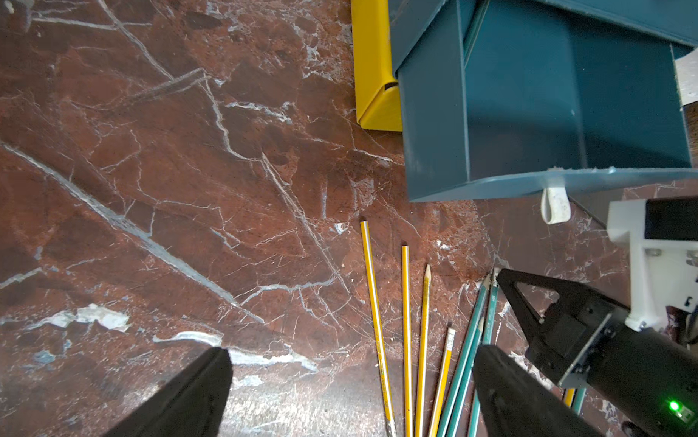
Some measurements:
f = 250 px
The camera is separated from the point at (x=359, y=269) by 24.0 centimeters.
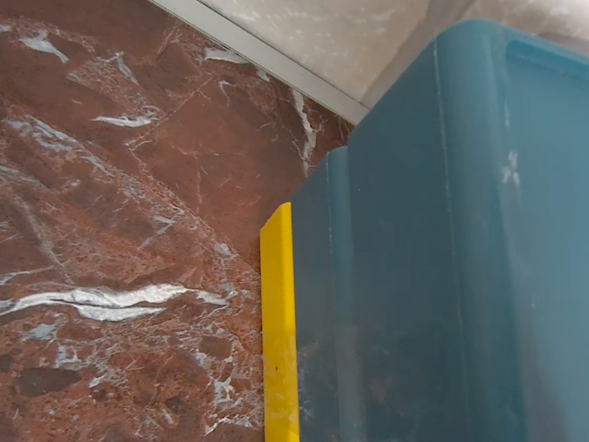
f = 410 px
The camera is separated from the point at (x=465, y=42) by 10.0 centimeters.
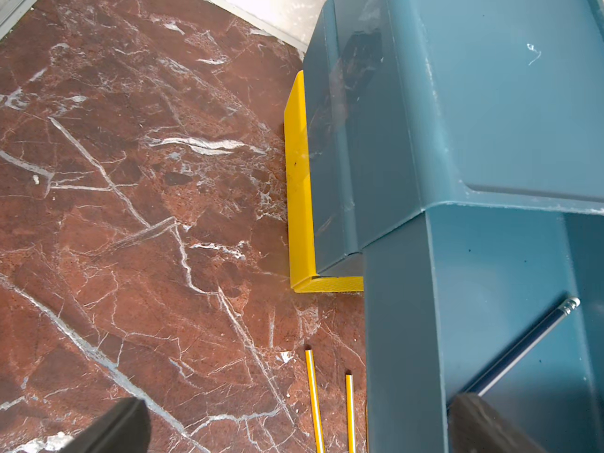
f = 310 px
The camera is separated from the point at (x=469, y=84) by 16.5 centimeters.
